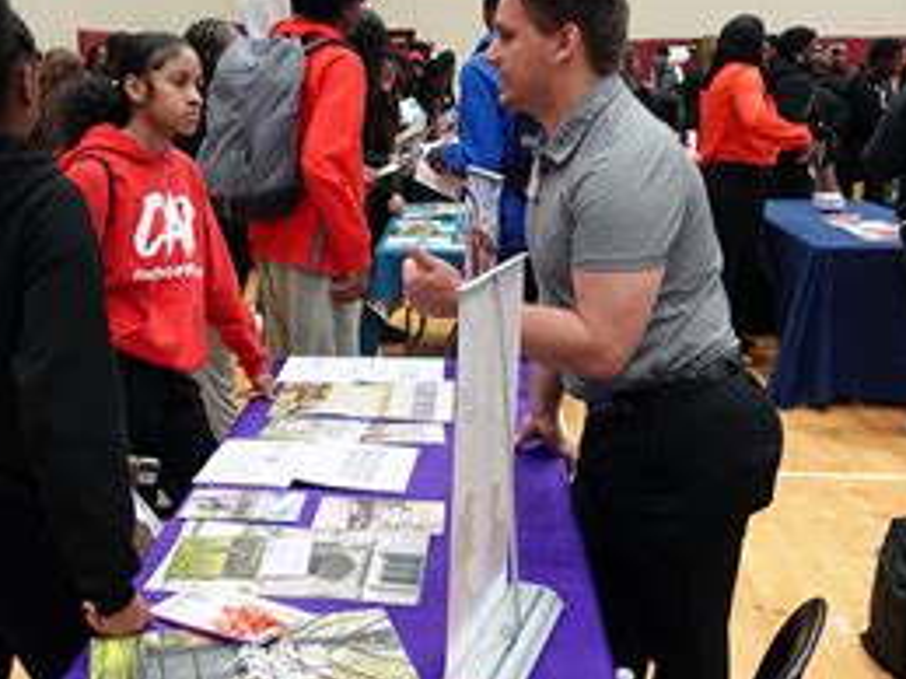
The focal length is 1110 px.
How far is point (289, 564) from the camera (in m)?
1.502
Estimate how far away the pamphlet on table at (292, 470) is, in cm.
182.8
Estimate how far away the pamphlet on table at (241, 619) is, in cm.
134.4
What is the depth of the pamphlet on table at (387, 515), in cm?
164.7
